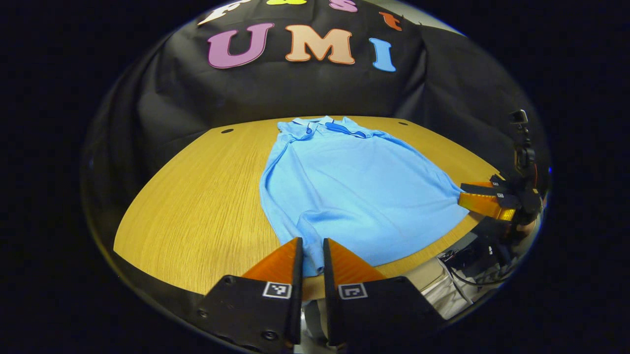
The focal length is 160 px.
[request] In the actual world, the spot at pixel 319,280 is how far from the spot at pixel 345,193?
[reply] That's roughly 13.6cm.
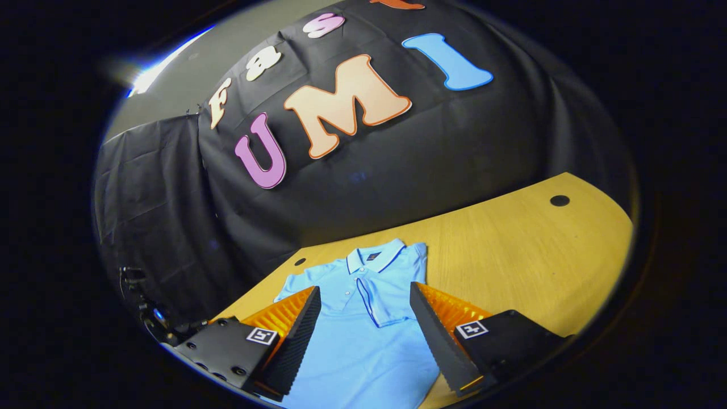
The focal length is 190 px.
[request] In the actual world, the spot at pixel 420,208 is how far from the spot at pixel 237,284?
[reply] That's roughly 104.1cm.
